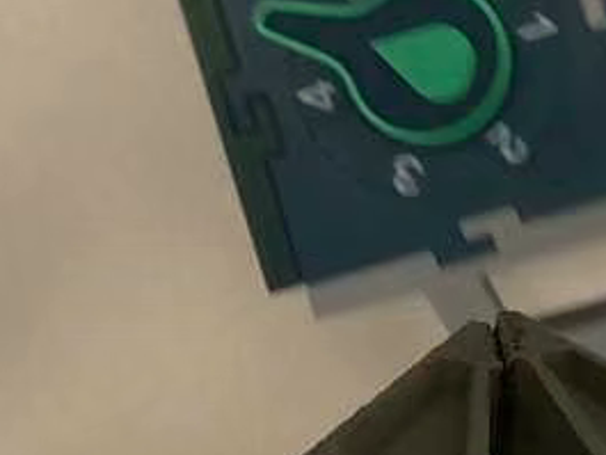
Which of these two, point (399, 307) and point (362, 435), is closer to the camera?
point (362, 435)

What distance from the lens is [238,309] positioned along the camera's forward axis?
0.366 m

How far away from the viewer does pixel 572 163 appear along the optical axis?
0.255m

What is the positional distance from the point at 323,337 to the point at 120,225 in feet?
0.279

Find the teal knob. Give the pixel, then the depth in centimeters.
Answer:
[410,60], 23.8 centimeters

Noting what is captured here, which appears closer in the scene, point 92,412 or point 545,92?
point 545,92

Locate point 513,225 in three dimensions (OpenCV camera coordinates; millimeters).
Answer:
(58, -1, 259)

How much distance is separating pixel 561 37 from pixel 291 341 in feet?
0.535

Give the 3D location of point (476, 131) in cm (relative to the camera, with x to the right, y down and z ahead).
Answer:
(4.7, -2.6, 25.7)

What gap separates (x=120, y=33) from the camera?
36.0 cm

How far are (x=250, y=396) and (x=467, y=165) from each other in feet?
0.492

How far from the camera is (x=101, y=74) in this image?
0.363 m

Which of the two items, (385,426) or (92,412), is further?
(92,412)

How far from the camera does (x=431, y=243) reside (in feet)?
0.865

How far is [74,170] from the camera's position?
1.212 ft

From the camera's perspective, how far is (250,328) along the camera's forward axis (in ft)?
1.202

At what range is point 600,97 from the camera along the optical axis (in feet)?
0.824

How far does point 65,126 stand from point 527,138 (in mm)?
184
